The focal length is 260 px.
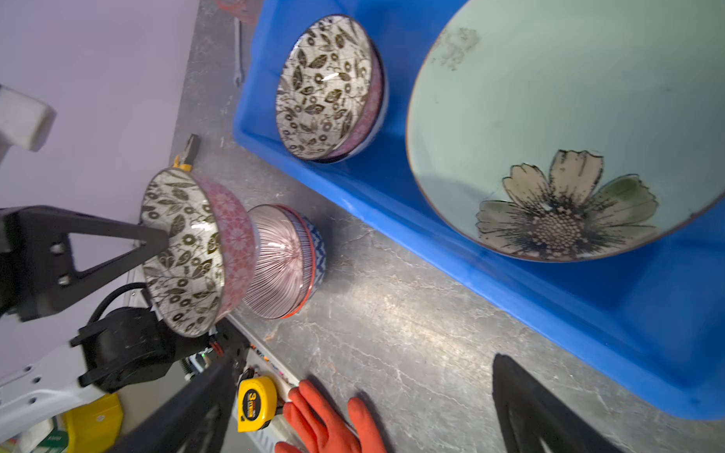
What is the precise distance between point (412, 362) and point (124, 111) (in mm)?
623

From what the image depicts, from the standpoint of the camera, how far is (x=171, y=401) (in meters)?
0.08

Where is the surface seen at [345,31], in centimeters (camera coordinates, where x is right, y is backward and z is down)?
(-1.5, -22.6, -16.0)

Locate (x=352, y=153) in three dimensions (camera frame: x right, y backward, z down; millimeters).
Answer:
(-8, -238, -63)

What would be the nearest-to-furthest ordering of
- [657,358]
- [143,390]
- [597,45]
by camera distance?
[657,358] < [597,45] < [143,390]

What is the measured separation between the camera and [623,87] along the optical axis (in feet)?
0.55

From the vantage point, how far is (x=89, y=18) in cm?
40.9

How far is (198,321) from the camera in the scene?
208 millimetres

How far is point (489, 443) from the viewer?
0.24m

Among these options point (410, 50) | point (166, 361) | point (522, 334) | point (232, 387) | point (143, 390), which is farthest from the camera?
point (143, 390)

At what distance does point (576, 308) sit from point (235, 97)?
495 mm

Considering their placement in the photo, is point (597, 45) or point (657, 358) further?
point (597, 45)

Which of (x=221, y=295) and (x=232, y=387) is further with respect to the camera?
(x=221, y=295)

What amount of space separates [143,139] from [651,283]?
731mm

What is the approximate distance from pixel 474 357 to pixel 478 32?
0.852 ft

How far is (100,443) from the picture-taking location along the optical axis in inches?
22.59

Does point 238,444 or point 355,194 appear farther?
point 238,444

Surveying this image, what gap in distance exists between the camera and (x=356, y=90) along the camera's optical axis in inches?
10.41

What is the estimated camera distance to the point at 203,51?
0.47 m

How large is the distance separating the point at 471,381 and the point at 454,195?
162 mm

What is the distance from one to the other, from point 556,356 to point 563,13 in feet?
0.79

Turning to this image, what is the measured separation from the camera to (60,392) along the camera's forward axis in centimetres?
28.6

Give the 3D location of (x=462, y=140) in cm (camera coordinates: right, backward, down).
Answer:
(8.2, -21.4, -6.6)
